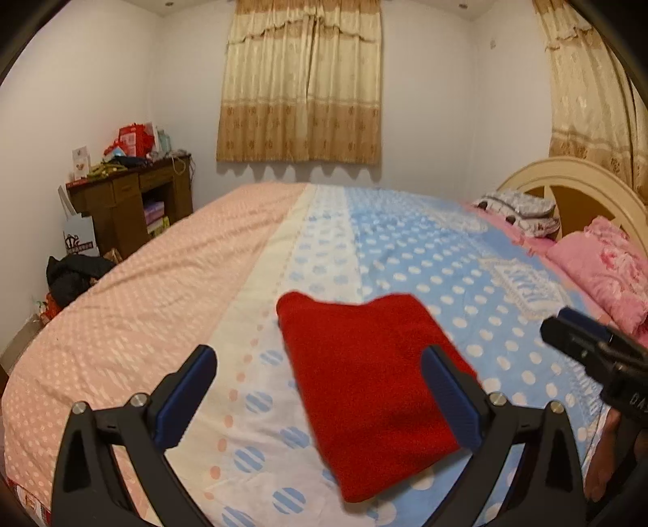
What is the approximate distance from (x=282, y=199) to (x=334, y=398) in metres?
0.938

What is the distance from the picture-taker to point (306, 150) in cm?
193.4

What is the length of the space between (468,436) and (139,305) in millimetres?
459

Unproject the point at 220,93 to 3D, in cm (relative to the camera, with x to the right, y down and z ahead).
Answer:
(-90.2, -173.1, 173.7)

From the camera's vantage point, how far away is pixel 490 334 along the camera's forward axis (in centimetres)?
34.8

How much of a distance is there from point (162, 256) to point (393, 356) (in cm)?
51.7

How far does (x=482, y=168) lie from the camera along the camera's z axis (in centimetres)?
169.7

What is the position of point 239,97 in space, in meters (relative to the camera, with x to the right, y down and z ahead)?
(-0.698, -1.619, 1.728)

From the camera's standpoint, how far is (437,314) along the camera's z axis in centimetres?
40.1

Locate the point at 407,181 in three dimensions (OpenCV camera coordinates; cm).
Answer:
(85.8, -89.4, 209.2)

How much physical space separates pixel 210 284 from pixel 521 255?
0.974 m

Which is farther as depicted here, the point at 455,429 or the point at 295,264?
the point at 295,264

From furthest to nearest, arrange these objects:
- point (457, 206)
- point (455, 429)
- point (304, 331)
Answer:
1. point (457, 206)
2. point (304, 331)
3. point (455, 429)

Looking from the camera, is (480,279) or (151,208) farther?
(151,208)

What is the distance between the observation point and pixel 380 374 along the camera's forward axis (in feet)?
0.778

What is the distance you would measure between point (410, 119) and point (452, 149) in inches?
19.30

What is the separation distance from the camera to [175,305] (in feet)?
1.204

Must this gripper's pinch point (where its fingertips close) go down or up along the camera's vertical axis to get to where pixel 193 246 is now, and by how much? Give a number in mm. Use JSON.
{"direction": "up", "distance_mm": 106}

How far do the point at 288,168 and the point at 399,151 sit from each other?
3.419 feet

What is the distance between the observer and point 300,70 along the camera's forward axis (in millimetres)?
1574

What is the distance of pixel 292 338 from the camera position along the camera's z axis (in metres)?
0.297

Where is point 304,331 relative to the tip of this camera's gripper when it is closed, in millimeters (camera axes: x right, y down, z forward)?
(-14, 32, 165)

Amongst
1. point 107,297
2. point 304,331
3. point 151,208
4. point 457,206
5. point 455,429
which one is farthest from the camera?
point 151,208

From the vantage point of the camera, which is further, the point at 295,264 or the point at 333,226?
the point at 333,226

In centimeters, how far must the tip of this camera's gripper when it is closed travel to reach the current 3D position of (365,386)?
13.0

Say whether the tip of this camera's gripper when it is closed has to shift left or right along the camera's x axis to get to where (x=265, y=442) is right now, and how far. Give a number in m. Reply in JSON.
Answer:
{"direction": "left", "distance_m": 0.051}

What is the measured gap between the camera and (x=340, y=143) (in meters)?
1.940
